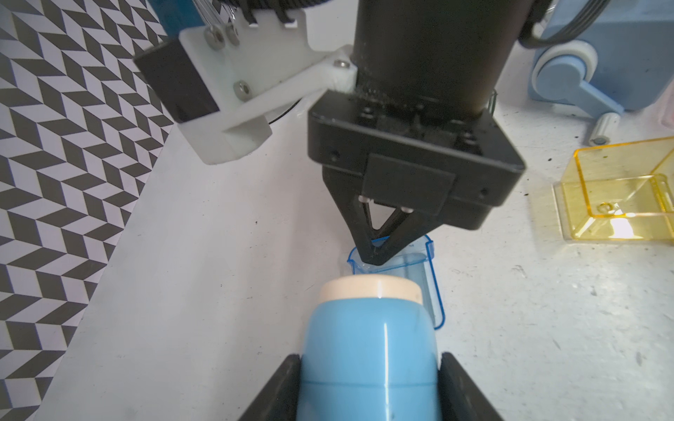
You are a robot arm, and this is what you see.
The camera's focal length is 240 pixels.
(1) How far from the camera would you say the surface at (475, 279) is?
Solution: 0.156 metres
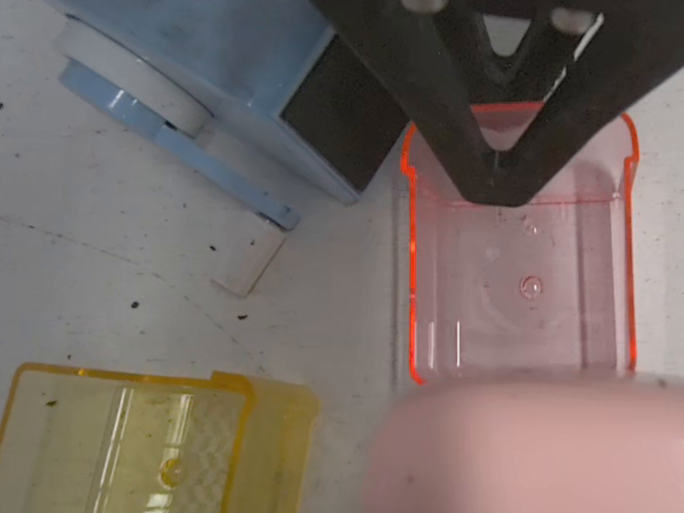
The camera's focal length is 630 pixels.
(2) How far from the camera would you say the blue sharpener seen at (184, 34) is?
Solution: 0.151 metres
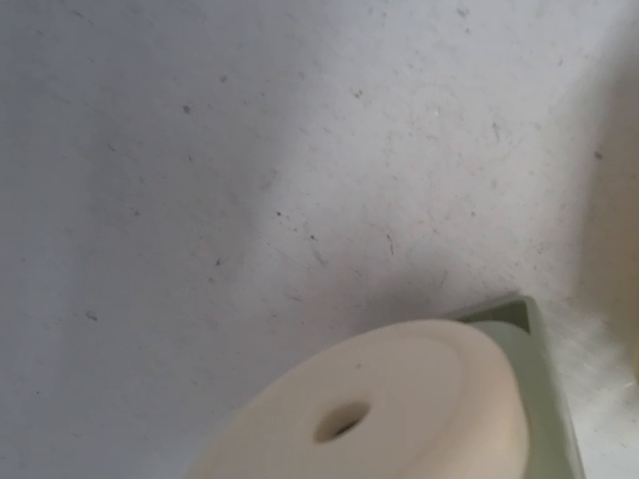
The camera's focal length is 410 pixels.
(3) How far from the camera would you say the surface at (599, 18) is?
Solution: 0.081 metres
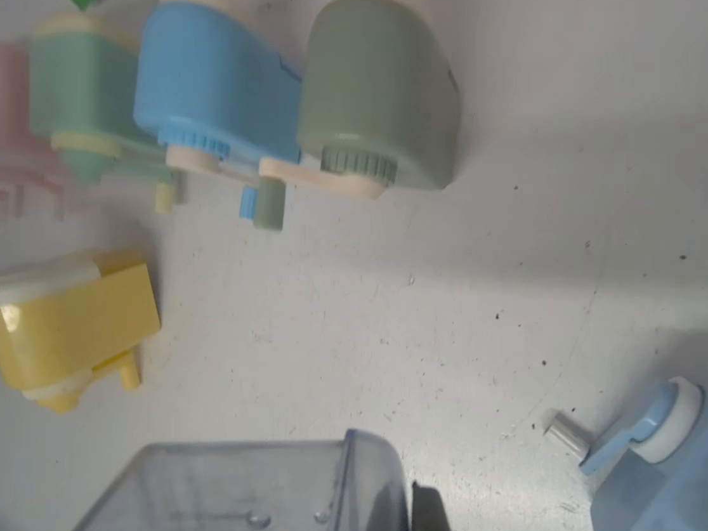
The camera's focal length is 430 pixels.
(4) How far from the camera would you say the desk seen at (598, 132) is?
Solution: 0.206 metres
